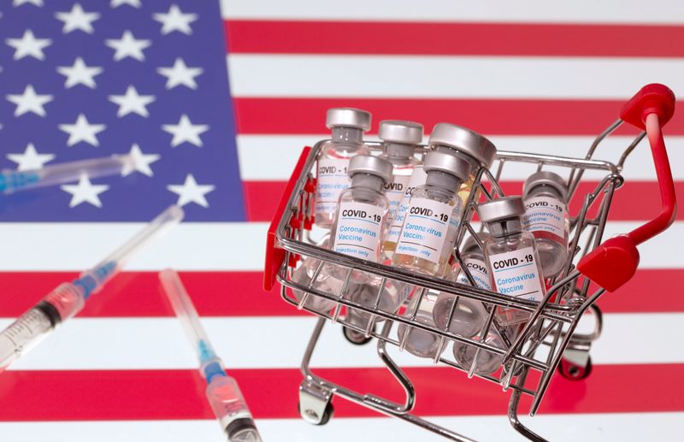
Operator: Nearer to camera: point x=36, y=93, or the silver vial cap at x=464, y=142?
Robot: silver vial cap at x=464, y=142
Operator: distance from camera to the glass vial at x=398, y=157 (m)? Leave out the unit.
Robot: 0.291
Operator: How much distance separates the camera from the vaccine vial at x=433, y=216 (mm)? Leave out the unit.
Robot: 255
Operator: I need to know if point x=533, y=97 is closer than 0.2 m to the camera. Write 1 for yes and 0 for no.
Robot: 0
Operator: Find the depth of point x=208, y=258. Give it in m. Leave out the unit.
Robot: 0.364
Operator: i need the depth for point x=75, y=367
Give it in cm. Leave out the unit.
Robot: 32.3
